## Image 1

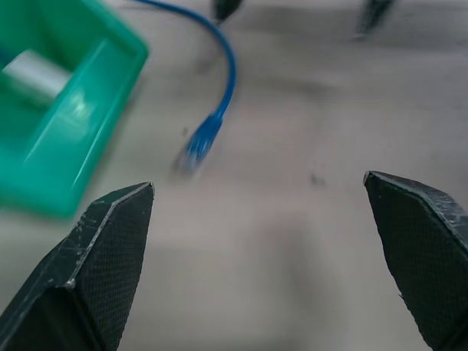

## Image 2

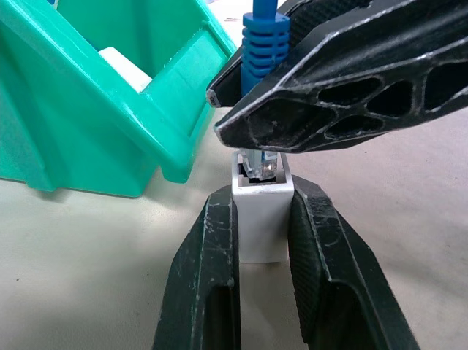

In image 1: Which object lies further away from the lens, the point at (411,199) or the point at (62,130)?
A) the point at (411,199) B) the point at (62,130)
B)
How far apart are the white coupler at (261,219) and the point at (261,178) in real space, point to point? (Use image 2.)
1.2 centimetres.
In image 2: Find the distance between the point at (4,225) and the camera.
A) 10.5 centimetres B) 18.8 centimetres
A)
